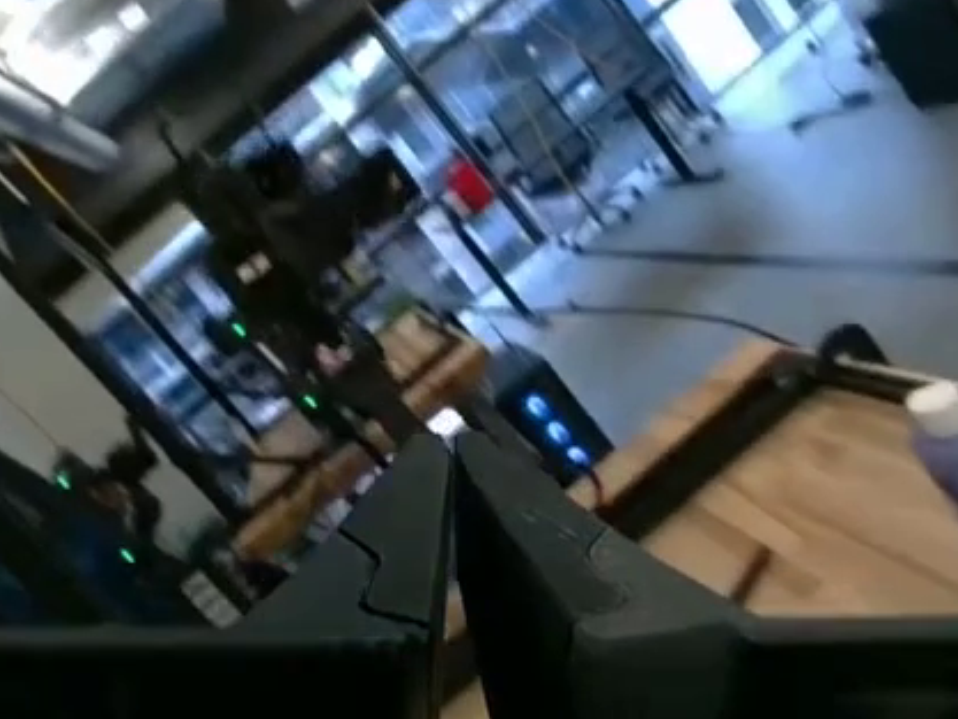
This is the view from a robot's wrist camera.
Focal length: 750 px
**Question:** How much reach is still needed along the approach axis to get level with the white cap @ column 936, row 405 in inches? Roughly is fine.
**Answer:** Approx. 12 in.

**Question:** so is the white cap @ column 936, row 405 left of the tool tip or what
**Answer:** No.

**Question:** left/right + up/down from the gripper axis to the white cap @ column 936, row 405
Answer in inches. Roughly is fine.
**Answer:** 12 in to the right and 5 in down.

